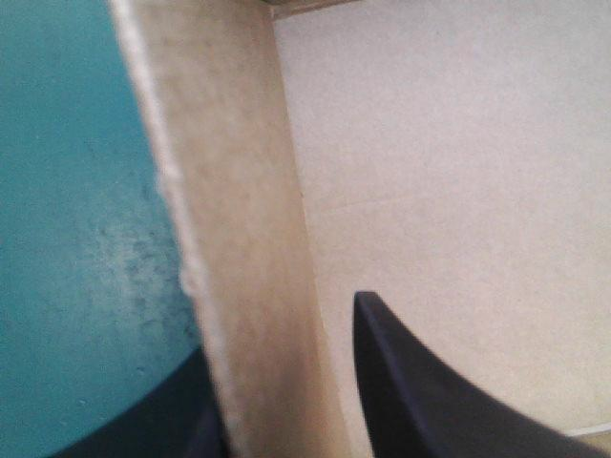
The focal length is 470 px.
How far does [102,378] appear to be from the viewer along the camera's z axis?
0.19m

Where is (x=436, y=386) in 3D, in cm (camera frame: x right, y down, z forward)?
(2.1, 2.9, 7.5)

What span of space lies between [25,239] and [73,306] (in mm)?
32

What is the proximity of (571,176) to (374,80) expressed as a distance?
0.247ft

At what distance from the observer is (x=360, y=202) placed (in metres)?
0.17

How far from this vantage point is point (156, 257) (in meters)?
0.18

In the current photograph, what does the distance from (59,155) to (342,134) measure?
0.10 metres

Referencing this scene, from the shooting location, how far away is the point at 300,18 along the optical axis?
161mm

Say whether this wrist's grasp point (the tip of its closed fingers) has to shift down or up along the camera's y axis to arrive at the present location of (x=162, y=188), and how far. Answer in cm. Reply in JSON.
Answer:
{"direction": "up", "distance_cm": 3.8}

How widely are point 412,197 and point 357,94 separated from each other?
41mm

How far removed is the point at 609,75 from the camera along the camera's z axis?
0.519ft

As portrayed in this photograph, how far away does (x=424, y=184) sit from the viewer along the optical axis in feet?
0.55

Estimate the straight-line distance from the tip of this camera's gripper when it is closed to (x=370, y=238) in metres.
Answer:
0.06

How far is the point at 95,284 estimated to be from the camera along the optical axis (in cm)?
18.6

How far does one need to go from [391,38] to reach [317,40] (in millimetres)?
25

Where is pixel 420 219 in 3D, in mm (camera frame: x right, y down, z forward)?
(43, 5, 169)

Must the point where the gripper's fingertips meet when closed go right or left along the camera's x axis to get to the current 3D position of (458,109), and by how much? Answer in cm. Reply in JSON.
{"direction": "right", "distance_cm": 5.2}

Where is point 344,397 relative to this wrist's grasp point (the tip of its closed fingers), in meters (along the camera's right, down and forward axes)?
(0.015, 0.042, 0.062)

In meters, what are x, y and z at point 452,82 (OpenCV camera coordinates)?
(0.051, -0.042, 0.162)

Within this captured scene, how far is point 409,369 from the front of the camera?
81mm

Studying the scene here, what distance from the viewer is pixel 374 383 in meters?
0.10
